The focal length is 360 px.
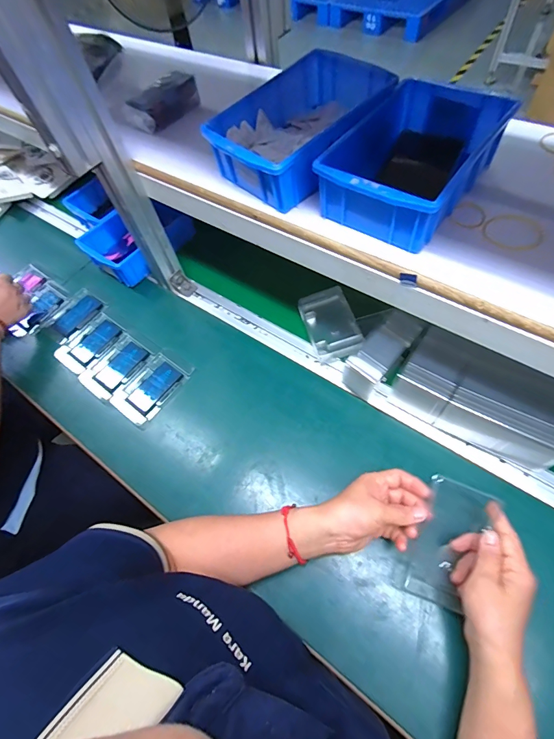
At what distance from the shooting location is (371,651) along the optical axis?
406 millimetres

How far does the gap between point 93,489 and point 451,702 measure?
70.1cm

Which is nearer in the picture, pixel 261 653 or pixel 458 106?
pixel 261 653

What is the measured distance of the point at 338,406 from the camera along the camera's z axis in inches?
21.83

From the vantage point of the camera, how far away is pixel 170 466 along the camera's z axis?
0.531 meters

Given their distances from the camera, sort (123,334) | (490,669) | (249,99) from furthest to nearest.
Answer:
(123,334) → (249,99) → (490,669)

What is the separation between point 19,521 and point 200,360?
433 millimetres

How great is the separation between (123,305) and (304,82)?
467 millimetres

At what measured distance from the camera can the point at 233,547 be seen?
408mm

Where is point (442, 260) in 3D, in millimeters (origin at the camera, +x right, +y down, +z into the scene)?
(169, -111, 372)

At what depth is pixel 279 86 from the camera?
453 millimetres

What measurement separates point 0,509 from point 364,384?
67.6cm

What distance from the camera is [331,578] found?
442 millimetres

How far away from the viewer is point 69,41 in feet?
1.340

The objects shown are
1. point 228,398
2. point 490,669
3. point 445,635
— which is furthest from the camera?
point 228,398

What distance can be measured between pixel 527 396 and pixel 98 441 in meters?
0.606

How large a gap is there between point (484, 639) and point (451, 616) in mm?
67

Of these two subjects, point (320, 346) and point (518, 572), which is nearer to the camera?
point (518, 572)

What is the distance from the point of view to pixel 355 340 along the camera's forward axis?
1.861 ft

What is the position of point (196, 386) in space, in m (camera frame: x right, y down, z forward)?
(-0.129, 0.028, 0.589)

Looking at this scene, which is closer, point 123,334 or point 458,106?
point 458,106

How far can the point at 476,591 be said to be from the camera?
1.194ft

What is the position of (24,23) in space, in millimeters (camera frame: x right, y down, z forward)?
(-255, -349, 369)
